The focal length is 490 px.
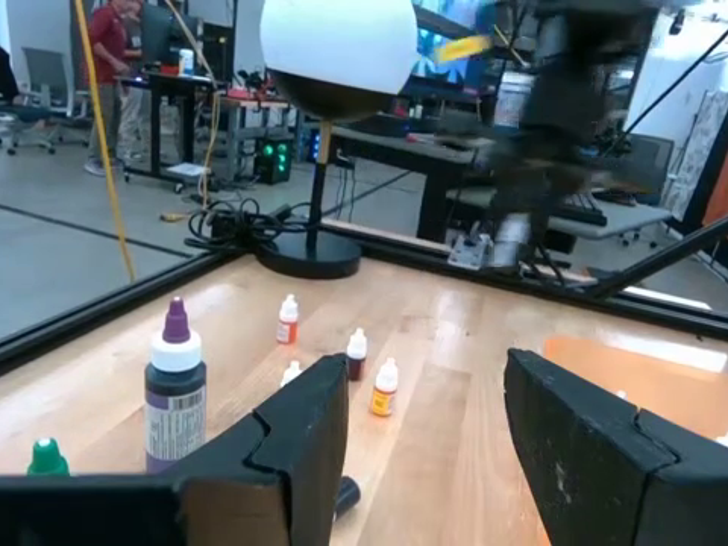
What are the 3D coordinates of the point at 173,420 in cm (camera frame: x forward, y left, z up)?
(28.3, 10.9, -8.5)

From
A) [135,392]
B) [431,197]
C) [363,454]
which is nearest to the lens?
[363,454]

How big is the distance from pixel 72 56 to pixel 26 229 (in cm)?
271.0

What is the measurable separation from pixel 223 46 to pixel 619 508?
4.899 metres

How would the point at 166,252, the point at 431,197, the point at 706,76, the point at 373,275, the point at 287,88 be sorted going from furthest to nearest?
the point at 706,76
the point at 166,252
the point at 431,197
the point at 373,275
the point at 287,88

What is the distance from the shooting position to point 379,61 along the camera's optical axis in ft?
1.900

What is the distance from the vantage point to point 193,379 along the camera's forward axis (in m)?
0.285

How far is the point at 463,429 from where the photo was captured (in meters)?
0.400

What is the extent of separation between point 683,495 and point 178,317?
0.881 feet

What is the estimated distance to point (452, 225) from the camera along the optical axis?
115.4cm

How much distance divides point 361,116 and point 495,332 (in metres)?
0.318

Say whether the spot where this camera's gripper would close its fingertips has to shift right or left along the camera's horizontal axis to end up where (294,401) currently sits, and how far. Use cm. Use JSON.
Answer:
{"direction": "left", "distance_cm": 2.4}

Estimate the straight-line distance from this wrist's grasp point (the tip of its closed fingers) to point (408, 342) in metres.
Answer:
0.432

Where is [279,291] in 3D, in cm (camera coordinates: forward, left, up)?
(61.5, 10.4, -2.4)

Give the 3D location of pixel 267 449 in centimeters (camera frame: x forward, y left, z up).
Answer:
(6.4, 1.2, -2.3)

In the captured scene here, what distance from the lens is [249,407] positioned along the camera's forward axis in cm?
39.0

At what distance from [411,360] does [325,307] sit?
0.140 meters

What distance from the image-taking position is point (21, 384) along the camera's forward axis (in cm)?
37.8

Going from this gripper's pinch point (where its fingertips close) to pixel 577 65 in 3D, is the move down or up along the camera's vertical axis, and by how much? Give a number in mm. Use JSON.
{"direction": "up", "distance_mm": 171}

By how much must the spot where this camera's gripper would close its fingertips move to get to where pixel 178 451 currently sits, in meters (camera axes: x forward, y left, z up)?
(0.183, 0.123, -0.085)

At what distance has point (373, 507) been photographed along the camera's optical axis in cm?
31.0

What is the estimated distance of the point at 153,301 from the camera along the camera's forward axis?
541 mm

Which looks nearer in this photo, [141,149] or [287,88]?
[287,88]

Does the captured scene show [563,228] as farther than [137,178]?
No

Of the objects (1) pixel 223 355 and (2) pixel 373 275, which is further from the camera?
(2) pixel 373 275

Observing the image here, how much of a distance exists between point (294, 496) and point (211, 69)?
4.762 meters

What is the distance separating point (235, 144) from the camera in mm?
4475
